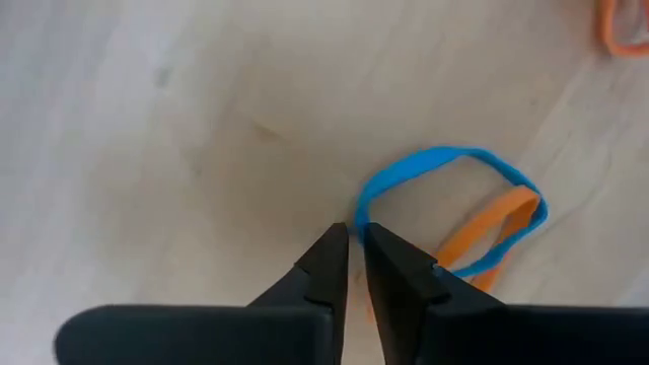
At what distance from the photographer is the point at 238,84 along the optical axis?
9.0 centimetres

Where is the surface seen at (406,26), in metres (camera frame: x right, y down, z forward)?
(0.023, -0.046, 0.095)

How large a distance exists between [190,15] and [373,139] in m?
0.06

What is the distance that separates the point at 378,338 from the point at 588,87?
0.12 meters

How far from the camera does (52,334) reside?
0.10m

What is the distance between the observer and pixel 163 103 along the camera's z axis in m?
0.09

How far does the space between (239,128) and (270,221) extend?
3.0 cm

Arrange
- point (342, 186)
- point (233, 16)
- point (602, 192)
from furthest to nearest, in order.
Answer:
point (602, 192) → point (342, 186) → point (233, 16)

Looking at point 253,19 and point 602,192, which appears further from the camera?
point 602,192

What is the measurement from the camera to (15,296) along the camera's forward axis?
0.305ft

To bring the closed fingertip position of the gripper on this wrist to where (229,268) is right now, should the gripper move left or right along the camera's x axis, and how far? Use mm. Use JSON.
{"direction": "left", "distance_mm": 41}

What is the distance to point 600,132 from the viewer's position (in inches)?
4.80

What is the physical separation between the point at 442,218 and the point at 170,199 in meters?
0.09

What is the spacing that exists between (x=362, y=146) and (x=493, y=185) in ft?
0.17

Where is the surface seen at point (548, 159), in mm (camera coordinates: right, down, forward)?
(82, -10, 120)

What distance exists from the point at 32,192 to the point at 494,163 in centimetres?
14.0

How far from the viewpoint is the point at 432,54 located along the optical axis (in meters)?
0.10

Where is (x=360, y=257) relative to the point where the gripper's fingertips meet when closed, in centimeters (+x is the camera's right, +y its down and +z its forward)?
(0.1, 0.6, 0.4)

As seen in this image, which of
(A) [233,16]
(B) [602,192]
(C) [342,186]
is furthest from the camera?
(B) [602,192]

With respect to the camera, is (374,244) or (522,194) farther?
(522,194)

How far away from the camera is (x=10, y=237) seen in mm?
88

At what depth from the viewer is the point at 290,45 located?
90 mm

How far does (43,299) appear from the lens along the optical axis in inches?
3.73

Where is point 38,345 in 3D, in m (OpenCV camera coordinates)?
(-0.087, 0.048, 0.098)

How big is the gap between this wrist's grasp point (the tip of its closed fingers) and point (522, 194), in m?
0.06

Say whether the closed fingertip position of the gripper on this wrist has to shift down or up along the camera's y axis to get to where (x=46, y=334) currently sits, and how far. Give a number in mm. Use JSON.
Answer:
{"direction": "down", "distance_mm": 26}

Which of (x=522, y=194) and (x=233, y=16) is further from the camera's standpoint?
(x=522, y=194)
